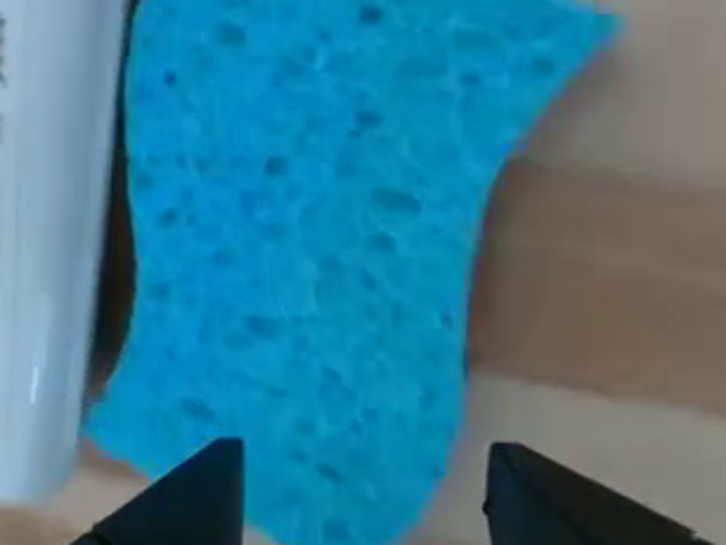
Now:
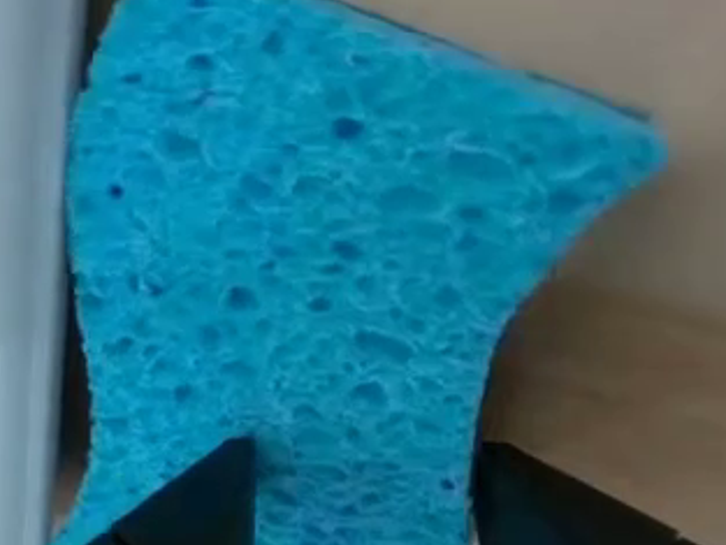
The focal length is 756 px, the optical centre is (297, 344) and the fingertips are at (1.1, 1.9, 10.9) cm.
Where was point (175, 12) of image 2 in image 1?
out of view
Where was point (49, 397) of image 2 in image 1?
[95, 273]
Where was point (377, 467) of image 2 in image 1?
[387, 308]
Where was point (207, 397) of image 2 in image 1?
[242, 259]
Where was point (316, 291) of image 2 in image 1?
[341, 155]
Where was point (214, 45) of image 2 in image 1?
out of view
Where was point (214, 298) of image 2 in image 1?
[253, 168]
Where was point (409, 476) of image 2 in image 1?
[414, 315]
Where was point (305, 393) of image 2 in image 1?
[327, 247]
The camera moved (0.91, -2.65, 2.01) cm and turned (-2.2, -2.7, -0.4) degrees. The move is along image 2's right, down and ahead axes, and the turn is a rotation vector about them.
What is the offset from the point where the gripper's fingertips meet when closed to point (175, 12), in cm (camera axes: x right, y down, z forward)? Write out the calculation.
Same point in image 1: out of view, so can't triangulate
Depth by eye ≈ 9.1 cm
Right of the camera = (x - centre x) * depth / focal length = (175 - 297) * 9.1 / 756 = -1.5 cm
Down from the camera = (y - centre y) * depth / focal length = (12 - 344) * 9.1 / 756 = -4.0 cm
From the fingertips = (right, down, depth) - fingertips = (-1.5, -4.0, 9.1) - (1.1, 1.9, 10.9) = (-2.6, -5.9, -1.8) cm
Between the fingers? no
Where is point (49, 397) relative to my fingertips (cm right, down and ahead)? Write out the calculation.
Same point in image 1: (95, 273)
Lens distortion: small
Corrected for the turn = (95, 273) rotated by (2.2, 2.7, 0.4) degrees = (133, 243)
Shift in y = 243 - 397 = -154 px
Pixels from centre = 243 - 344 = -101 px
Depth = (focal length * move down - pixels from centre * move ahead) / shift = (756 * (-2.65) - (-101) * 2.01) / (-154) = (-2003.4 - (-203.01)) / (-154) = -1800.39 / (-154) = 11.7 cm
Right of the camera = (x - centre x) * depth / focal length = (49 - 297) * 11.7 / 756 = -3.8 cm
Down from the camera = (y - centre y) * depth / focal length = (397 - 344) * 11.7 / 756 = 0.8 cm
From the fingertips = (right, down, depth) - fingertips = (-3.8, 0.8, 11.7) - (1.1, 1.9, 10.9) = (-4.9, -1.1, 0.8) cm
Between the fingers? maybe
